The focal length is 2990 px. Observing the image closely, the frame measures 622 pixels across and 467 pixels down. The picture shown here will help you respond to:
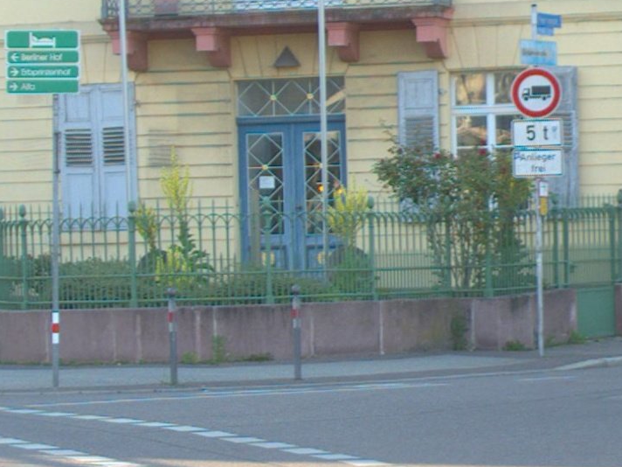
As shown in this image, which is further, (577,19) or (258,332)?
(577,19)

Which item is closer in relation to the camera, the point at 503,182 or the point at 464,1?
the point at 503,182

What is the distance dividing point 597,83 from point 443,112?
2.16 meters

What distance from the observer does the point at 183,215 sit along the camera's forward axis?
41826mm

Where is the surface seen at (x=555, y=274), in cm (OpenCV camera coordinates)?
(309, 51, 3784)

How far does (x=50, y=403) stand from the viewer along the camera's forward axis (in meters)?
30.9

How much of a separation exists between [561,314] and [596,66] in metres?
4.22

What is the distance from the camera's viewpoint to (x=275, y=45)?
136 ft

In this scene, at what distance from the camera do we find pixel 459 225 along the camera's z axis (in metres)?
36.9

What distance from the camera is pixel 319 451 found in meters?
23.6

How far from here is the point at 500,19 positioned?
1594 inches

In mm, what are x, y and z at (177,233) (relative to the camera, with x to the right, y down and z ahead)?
(-1742, -3, 39122)

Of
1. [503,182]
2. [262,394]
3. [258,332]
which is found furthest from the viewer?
[503,182]

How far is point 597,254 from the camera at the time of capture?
127ft

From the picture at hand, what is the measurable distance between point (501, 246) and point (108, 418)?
1332 cm

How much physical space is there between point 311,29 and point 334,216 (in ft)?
8.93

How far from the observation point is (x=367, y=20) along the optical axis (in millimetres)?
40937

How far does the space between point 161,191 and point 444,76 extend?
4.56 m

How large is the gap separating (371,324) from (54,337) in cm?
373

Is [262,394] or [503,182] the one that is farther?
[503,182]

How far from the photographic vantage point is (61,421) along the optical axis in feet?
91.7

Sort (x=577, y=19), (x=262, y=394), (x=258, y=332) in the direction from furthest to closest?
(x=577, y=19), (x=258, y=332), (x=262, y=394)

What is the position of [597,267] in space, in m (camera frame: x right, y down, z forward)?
(3.72, 0.44, 38.79)
